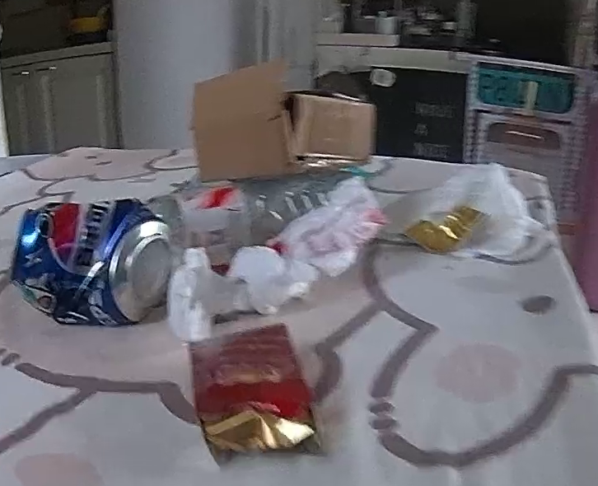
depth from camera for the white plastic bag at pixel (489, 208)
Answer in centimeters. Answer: 50.8 cm from the camera.
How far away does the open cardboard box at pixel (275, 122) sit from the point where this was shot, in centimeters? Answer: About 43.3 cm.
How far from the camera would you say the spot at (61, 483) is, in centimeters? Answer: 24.6 cm or so.
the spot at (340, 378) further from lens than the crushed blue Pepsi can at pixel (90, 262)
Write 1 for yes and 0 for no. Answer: 0
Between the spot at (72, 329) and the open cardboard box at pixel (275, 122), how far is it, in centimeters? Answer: I get 19.7 cm.
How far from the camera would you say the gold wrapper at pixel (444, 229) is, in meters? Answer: It's 0.491 m away.
